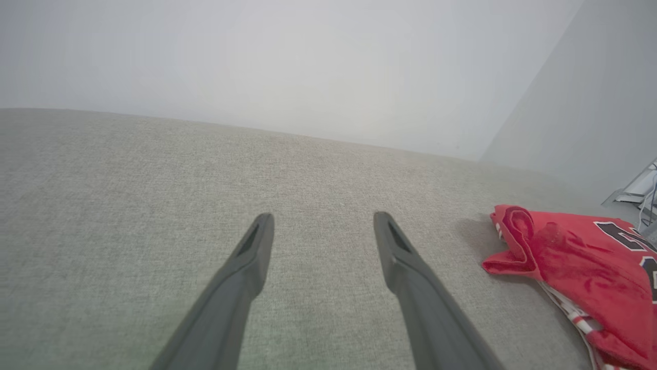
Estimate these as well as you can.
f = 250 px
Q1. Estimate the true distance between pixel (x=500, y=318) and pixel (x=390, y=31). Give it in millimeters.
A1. 501 mm.

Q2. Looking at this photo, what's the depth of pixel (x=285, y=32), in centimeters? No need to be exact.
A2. 46 cm.

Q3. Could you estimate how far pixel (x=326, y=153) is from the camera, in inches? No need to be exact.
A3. 13 in.

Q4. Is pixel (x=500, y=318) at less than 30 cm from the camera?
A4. Yep.

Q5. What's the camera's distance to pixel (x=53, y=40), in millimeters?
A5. 386 mm.

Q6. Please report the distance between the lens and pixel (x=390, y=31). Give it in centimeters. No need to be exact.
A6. 49 cm.

